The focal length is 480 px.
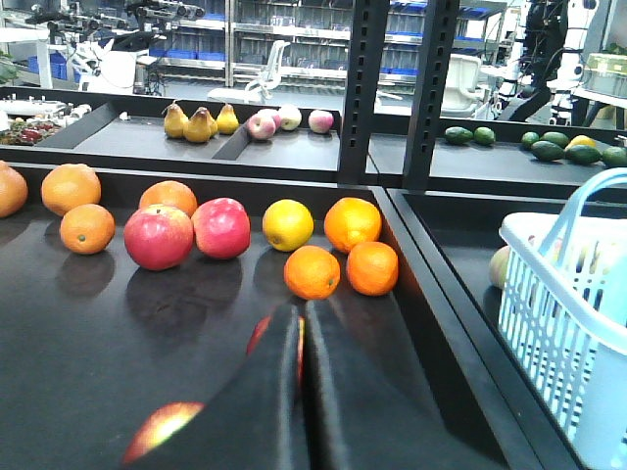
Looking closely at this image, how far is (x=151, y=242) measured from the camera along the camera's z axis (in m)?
0.660

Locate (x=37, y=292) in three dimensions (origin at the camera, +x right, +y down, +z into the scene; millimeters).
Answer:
(-340, 99, 629)

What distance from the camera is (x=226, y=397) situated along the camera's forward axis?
0.078 m

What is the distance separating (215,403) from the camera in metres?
0.076

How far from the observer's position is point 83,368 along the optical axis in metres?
0.502

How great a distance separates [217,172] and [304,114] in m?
0.732

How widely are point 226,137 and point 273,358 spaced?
1.445 meters

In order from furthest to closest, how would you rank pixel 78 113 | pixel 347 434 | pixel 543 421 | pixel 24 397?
1. pixel 78 113
2. pixel 24 397
3. pixel 543 421
4. pixel 347 434

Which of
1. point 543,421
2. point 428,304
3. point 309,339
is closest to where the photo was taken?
point 309,339

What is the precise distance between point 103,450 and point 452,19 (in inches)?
30.77

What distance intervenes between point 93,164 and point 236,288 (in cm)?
50.3

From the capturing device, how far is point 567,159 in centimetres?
152.6

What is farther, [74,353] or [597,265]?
[597,265]

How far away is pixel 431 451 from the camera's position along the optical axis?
0.207ft

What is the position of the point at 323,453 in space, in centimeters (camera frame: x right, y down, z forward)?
(0.3, 3.2, 6.6)

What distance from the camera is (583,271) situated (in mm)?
609

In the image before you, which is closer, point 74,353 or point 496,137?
point 74,353

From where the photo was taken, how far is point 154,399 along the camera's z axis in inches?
18.44

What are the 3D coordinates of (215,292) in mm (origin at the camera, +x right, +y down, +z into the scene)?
(-118, 104, 659)

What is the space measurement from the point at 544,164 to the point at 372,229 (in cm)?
93.4

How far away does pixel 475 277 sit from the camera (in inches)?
30.12

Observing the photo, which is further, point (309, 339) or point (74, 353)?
point (74, 353)

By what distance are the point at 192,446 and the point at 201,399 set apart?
0.442 m
